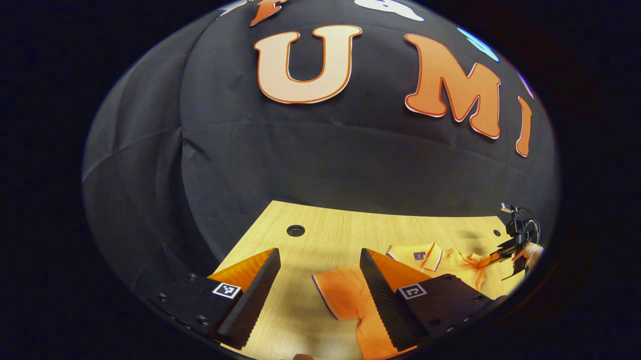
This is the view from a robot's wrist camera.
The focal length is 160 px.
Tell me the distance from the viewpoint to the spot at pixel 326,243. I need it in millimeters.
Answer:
416 mm
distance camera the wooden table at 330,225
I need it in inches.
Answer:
19.4 in
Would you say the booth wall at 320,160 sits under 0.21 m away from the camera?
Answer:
nope
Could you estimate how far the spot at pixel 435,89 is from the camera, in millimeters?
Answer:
251 mm
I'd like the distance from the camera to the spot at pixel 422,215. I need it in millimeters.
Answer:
499 mm
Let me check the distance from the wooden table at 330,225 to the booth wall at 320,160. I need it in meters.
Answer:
0.233 m
